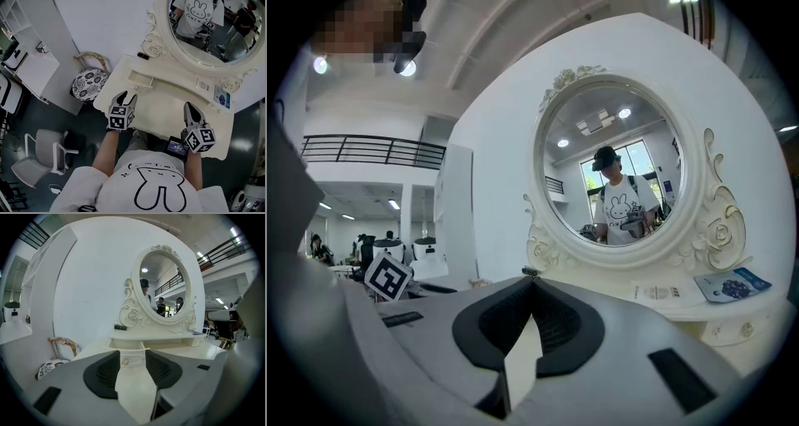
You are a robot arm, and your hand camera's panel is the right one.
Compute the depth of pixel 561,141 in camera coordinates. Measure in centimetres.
43.4 cm

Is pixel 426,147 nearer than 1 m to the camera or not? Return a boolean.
false

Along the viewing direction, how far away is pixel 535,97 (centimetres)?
49.5 cm

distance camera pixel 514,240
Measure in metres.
0.597 m

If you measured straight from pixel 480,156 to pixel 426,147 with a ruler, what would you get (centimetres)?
356.3 cm

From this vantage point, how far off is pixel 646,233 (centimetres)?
24.1 cm

